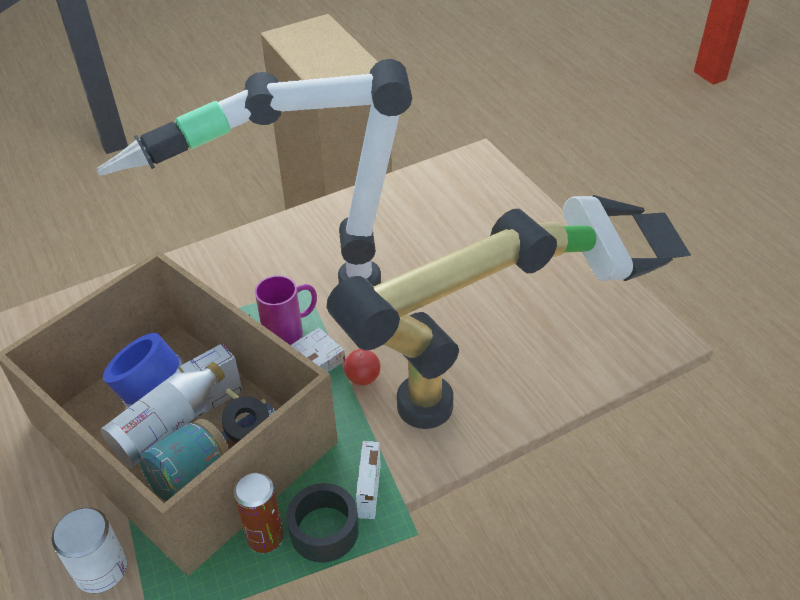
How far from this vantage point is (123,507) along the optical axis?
1280 millimetres

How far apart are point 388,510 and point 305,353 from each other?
0.32m

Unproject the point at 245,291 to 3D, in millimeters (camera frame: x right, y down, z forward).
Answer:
(-285, -16, 1625)

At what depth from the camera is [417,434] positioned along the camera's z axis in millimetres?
1399

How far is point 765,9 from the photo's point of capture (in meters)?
4.21

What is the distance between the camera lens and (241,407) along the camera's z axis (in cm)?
131.0

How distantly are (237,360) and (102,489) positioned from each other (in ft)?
0.95

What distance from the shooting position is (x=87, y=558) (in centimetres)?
115.3

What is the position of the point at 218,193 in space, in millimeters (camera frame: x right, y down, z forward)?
(-682, -400, 3316)

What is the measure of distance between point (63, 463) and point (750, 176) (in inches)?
110.05

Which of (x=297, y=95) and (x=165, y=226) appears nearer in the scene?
(x=297, y=95)

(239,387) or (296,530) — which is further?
(239,387)

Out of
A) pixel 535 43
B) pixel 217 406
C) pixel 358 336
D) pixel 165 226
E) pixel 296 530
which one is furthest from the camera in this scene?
pixel 535 43

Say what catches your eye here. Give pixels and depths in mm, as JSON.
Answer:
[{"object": "jar", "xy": [182, 457], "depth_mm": 1190}]

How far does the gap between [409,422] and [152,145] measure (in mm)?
593

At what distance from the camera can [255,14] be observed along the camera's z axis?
4.25 meters

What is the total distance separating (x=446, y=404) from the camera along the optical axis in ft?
4.58

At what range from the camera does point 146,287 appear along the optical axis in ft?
4.79
